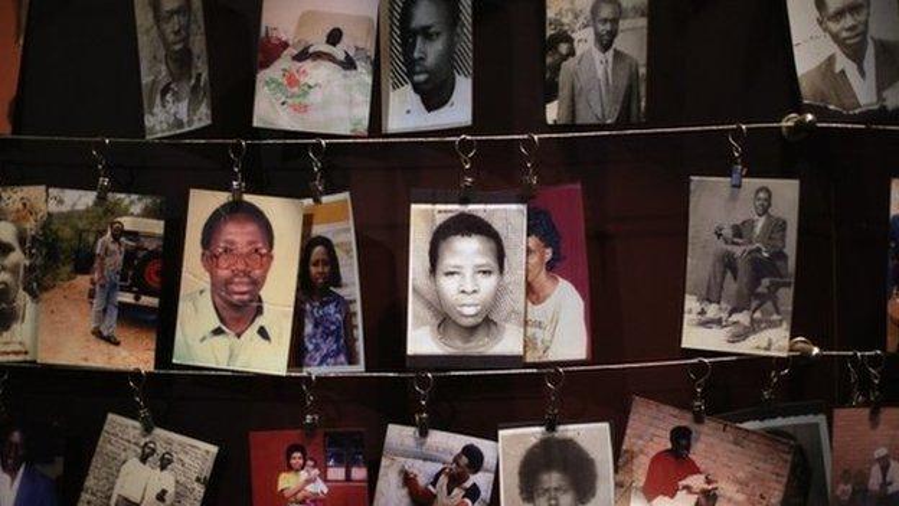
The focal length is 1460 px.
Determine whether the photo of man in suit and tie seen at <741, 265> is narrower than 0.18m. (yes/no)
Yes.
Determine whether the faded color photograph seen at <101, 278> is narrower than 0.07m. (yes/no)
No.
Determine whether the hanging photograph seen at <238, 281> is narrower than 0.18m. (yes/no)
Yes.
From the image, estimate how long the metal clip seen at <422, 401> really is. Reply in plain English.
close to 0.05m
